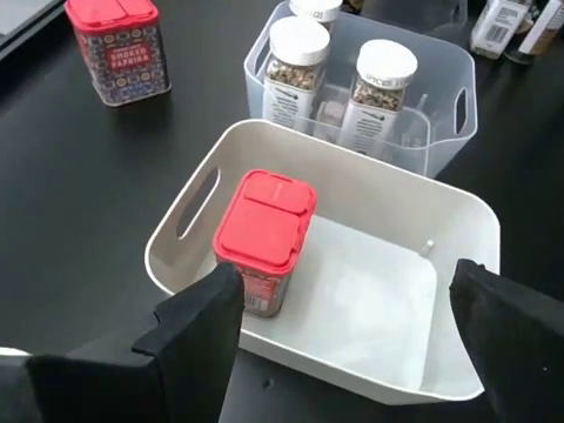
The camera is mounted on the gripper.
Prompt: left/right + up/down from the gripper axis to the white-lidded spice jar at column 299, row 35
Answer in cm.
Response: left by 2.0cm / up by 8.5cm

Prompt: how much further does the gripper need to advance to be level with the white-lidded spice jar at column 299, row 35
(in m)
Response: 0.217m

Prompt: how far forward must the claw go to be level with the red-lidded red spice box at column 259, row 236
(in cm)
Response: 9.9cm

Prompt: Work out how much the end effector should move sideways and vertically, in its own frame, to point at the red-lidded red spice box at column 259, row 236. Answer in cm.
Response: left by 4.0cm / down by 2.9cm

